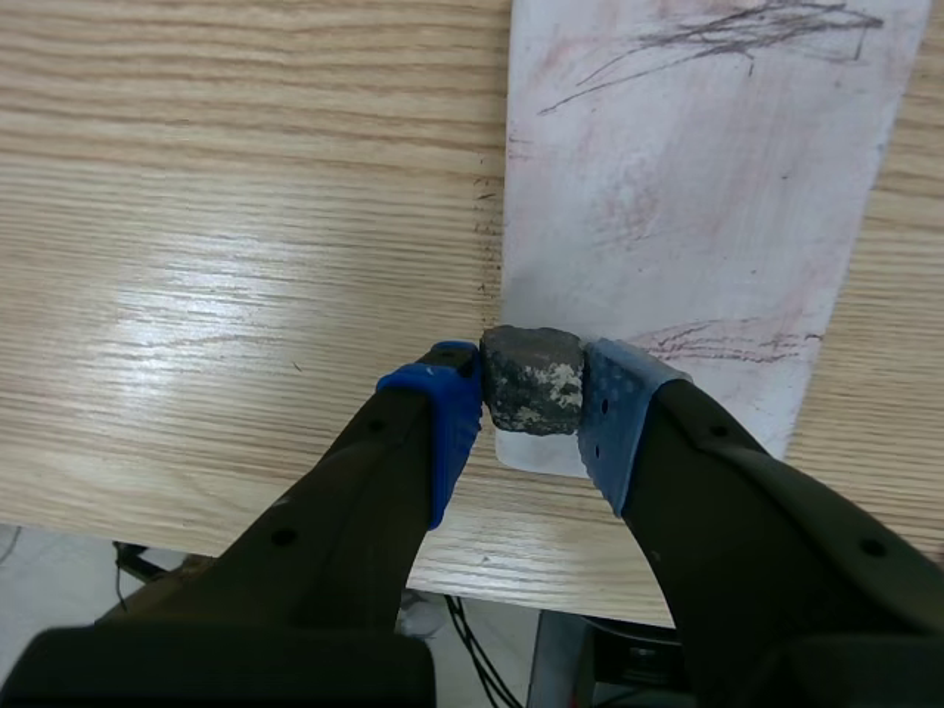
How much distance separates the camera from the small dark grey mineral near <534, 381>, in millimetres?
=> About 126 millimetres.
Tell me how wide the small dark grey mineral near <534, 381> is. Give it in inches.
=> About 0.9 inches.
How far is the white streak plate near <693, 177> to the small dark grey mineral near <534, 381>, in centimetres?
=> About 5.1 centimetres.
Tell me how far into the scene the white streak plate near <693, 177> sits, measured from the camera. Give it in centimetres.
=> About 10.0 centimetres.
